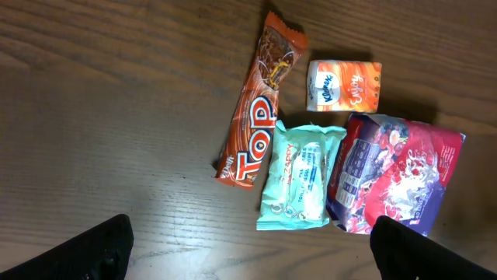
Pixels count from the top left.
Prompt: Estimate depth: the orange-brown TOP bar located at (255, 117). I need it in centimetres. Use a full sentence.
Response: The camera sees the orange-brown TOP bar located at (255, 117) at a depth of 25.3 cm.

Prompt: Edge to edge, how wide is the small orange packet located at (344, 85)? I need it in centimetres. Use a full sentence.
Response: Measured across, the small orange packet located at (344, 85) comes to 5.0 cm.

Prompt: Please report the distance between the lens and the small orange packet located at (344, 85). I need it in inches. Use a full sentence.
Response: The camera is separated from the small orange packet located at (344, 85) by 9.9 in.

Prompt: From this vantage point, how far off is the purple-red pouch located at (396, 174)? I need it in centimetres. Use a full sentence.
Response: The purple-red pouch located at (396, 174) is at a depth of 25.5 cm.

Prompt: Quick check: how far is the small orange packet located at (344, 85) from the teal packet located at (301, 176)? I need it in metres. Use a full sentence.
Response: Taking depth into account, the small orange packet located at (344, 85) and the teal packet located at (301, 176) are 0.101 m apart.

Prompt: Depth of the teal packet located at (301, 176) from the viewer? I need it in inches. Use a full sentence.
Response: The teal packet located at (301, 176) lies at roughly 10.3 in from the camera.

